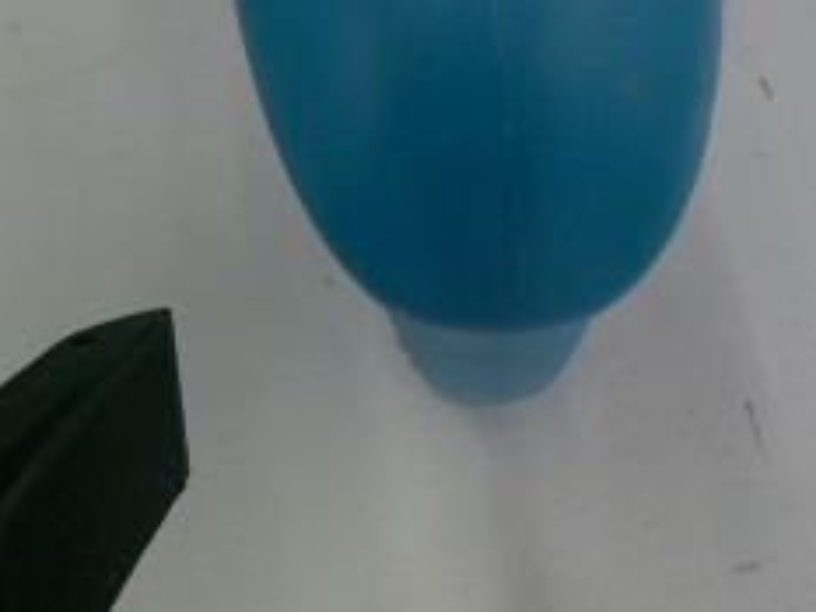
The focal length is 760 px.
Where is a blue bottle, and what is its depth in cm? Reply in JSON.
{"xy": [474, 106], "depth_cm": 7.1}
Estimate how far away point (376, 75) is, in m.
0.07
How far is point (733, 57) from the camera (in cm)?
24.5
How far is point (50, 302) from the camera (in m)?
0.24
